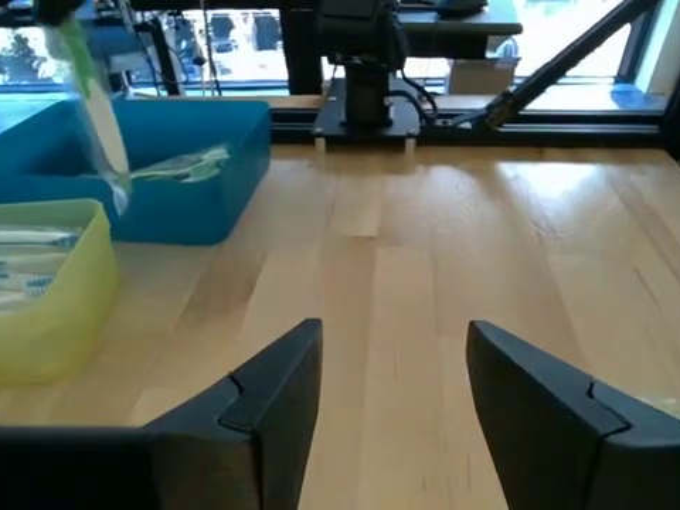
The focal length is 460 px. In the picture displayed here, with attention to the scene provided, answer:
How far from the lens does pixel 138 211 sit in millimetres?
394

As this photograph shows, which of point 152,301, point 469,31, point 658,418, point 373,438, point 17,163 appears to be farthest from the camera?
point 469,31

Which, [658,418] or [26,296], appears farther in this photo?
[26,296]

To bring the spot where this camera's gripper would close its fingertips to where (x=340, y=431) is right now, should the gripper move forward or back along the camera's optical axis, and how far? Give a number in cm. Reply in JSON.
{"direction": "forward", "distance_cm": 15.3}

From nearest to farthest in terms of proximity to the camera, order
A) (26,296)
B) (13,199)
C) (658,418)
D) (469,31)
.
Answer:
(658,418)
(26,296)
(13,199)
(469,31)

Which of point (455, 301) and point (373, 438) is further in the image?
point (455, 301)

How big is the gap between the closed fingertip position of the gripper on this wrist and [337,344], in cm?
21.0

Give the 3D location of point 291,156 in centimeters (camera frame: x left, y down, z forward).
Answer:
(5.8, -11.8, 55.4)

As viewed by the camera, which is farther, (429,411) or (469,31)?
(469,31)

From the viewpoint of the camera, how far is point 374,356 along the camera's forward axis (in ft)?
0.999

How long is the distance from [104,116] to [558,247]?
1.179ft

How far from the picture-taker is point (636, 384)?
10.83 inches

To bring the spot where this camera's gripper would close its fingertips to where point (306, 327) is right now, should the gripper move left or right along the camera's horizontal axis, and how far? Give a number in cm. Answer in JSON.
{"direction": "left", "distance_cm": 2.0}

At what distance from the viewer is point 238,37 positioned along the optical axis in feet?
9.285

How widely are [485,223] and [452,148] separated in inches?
6.46

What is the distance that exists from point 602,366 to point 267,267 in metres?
0.257

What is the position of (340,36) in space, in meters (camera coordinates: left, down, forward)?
(-0.001, -0.232, 0.486)

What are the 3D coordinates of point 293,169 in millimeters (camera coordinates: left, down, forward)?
(52, -98, 526)

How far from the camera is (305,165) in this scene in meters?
0.535

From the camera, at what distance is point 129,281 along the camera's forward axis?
1.242 ft

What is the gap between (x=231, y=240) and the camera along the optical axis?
1.373ft

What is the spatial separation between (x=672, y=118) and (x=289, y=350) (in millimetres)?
600

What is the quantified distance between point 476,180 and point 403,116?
5.45 inches

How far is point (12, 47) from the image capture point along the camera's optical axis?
3111 mm

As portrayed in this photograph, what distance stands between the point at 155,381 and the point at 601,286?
329 millimetres

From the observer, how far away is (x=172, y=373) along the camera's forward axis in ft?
0.988

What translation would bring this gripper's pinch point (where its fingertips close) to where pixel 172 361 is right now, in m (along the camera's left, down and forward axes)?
(0.125, 0.052, 0.200)
